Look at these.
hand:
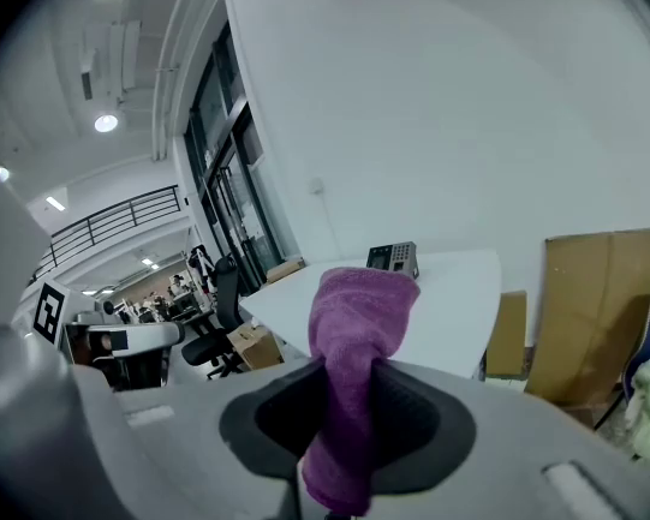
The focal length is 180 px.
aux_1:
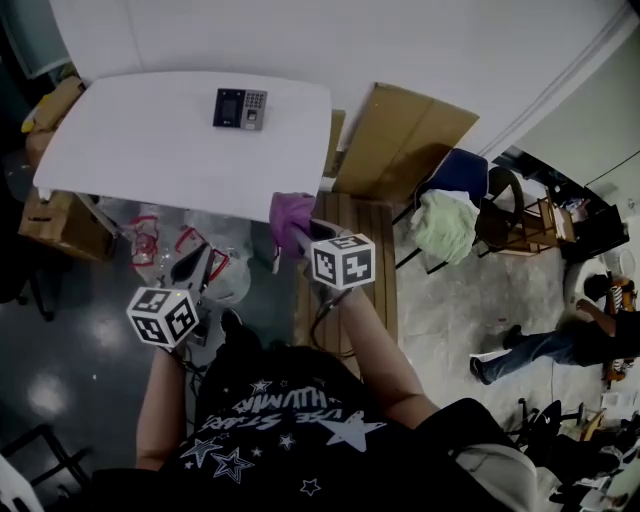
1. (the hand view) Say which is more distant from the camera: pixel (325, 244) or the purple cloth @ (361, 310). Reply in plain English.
That's pixel (325, 244).
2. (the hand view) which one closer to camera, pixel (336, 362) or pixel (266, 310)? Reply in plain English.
Going with pixel (336, 362).
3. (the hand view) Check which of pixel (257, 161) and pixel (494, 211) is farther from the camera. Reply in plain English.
Pixel (257, 161) lies farther out.
